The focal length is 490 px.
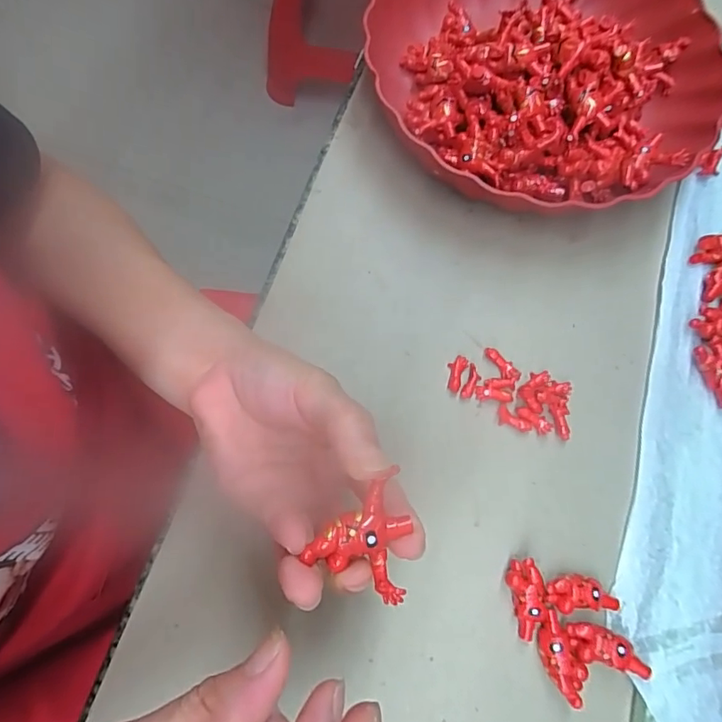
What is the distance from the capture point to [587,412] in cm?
32.2

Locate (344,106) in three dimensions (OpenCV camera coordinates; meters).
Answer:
(-0.013, -0.192, 0.360)

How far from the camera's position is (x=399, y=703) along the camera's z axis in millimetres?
273

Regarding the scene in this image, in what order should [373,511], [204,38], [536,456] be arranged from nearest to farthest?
[373,511]
[536,456]
[204,38]

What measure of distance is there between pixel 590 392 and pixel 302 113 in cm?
111.5

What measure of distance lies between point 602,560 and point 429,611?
0.105 m

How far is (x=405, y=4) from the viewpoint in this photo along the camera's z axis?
1.144 ft

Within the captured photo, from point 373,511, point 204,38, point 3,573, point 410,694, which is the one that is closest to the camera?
point 373,511

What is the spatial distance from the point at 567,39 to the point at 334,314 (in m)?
0.233

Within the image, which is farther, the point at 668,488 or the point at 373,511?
the point at 668,488

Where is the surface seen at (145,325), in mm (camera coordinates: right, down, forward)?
(-115, -19, 256)

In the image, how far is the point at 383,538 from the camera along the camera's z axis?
193 millimetres

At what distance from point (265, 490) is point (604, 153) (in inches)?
11.80

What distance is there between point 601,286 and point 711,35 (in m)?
0.193

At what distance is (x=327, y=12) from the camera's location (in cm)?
135.5

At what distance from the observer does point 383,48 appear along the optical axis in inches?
13.70

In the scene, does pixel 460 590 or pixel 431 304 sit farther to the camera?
pixel 431 304

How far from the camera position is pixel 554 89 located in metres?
0.320

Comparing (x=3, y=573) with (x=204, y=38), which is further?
(x=204, y=38)

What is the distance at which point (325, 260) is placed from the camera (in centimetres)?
32.9

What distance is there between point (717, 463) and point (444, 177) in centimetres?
24.2

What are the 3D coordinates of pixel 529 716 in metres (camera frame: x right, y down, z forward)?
(0.088, 0.187, 0.278)

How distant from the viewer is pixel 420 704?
0.274 meters
